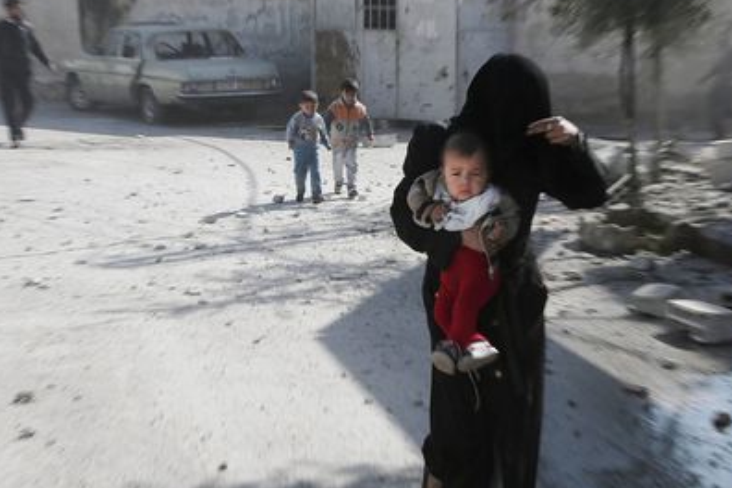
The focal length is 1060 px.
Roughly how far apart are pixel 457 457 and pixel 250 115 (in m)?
18.8

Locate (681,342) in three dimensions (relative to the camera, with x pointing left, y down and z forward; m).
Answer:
(-1.84, 0.58, 6.06)

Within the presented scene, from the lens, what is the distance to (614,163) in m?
11.1

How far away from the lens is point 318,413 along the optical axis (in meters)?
4.89

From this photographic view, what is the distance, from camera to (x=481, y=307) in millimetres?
3123

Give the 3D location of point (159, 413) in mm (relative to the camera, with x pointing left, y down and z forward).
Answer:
(922, 763, 4898)

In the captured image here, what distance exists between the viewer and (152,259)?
838 cm

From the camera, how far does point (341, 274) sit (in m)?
7.91

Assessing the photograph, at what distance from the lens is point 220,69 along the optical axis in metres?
19.9

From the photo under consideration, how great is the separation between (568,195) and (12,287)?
5.22 m

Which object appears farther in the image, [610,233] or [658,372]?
[610,233]

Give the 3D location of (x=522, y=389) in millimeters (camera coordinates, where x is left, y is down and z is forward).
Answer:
(-471, 438, 3175)

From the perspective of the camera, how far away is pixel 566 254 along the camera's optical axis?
8.71 m

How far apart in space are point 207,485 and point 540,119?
1.94 m

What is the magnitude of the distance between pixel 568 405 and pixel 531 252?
1939 mm

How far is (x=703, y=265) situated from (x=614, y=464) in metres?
4.35

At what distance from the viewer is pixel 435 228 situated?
313 centimetres

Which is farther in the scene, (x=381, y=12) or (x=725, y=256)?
(x=381, y=12)

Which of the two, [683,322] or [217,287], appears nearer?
[683,322]

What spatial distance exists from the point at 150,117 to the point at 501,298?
17.6 metres

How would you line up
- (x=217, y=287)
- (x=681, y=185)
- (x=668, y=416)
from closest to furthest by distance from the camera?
(x=668, y=416) < (x=217, y=287) < (x=681, y=185)

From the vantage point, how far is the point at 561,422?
4.74 meters

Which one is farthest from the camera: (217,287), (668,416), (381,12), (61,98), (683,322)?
(61,98)
